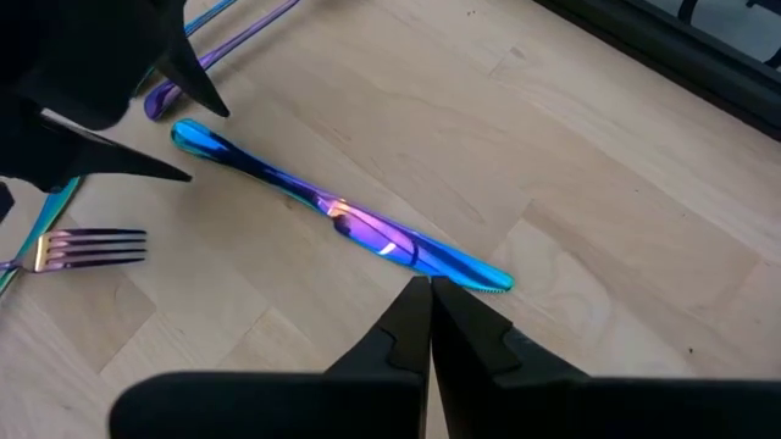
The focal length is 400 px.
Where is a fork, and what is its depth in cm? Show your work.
Position in the image: (66, 249)
Opposite edges: (70, 229), (74, 267)
Span in the image = √((74 − 70)² + (267 − 229)²) = 38 px
Physical span ≈ 2.3 cm
Distance = focal length × physical span / span in the image = 400 × 2.3 / 38 = 24.2 cm
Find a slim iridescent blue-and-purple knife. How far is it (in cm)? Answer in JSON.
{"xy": [392, 239], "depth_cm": 21.6}
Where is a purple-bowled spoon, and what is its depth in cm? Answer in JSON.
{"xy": [159, 104], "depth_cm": 25.5}
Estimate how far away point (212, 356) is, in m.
0.21
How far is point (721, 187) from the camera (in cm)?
20.5
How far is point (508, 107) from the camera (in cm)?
23.2
